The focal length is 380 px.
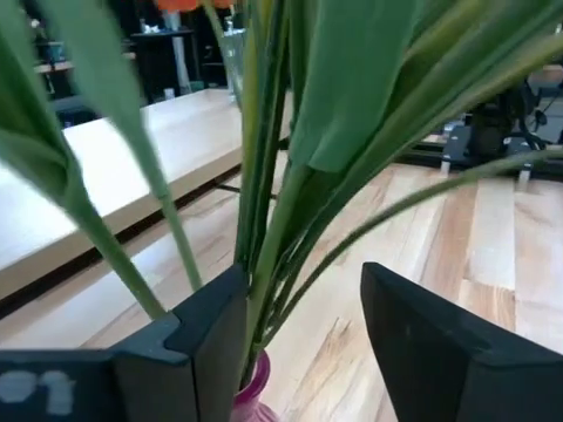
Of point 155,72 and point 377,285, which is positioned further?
point 155,72

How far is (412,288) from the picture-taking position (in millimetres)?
87

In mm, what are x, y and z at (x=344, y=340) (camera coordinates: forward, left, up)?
(300, -49, -102)

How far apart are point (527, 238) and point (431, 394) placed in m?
0.43

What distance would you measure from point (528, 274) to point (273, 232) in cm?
35.9

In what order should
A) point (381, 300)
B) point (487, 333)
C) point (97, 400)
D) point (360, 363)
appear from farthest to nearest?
point (360, 363) > point (381, 300) > point (487, 333) > point (97, 400)

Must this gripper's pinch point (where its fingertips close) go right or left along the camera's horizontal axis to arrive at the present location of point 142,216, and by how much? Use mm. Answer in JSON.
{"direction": "left", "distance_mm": 83}

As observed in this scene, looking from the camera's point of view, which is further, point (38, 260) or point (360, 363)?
point (360, 363)

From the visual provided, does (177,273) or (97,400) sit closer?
(97,400)

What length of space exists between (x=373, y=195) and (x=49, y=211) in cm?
42.8

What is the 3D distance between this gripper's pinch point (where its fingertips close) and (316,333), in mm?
214

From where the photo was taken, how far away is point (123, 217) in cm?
19.4

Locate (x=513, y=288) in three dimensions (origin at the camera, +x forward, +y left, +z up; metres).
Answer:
(0.346, -0.210, -0.071)

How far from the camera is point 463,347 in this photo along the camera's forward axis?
0.199ft

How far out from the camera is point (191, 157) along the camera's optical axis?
255mm

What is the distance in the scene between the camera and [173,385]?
46mm

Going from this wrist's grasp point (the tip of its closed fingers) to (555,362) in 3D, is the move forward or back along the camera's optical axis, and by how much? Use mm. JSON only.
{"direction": "back", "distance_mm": 66}

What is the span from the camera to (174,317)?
71 millimetres

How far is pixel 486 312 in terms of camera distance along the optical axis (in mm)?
320

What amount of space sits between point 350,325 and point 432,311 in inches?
9.95

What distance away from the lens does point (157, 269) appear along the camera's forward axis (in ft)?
1.31

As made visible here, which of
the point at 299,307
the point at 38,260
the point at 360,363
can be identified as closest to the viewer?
the point at 38,260

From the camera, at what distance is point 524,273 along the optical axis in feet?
1.20

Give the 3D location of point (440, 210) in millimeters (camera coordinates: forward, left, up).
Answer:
(489, -203, 1)

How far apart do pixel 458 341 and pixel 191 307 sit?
0.05 metres

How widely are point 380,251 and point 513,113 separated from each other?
0.32m

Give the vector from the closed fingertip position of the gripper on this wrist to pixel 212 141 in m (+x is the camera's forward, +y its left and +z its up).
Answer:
(0.179, 0.060, 0.073)
